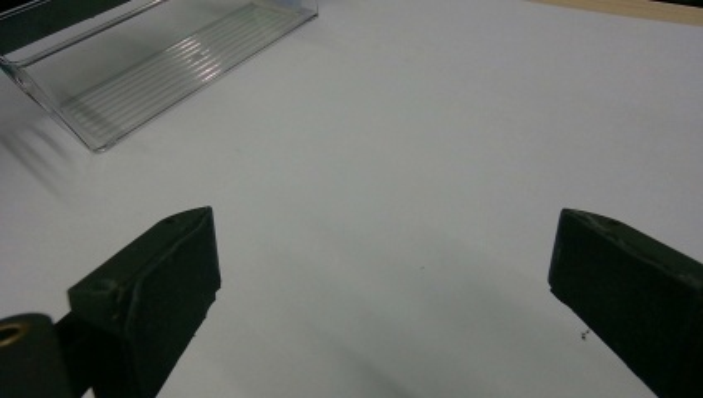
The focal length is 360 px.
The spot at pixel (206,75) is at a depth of 317 mm.
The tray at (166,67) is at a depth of 333 mm.
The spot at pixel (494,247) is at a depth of 184 mm.
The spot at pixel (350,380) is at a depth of 152 mm.
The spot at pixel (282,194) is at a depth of 221 mm.
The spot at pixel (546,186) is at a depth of 205 mm.
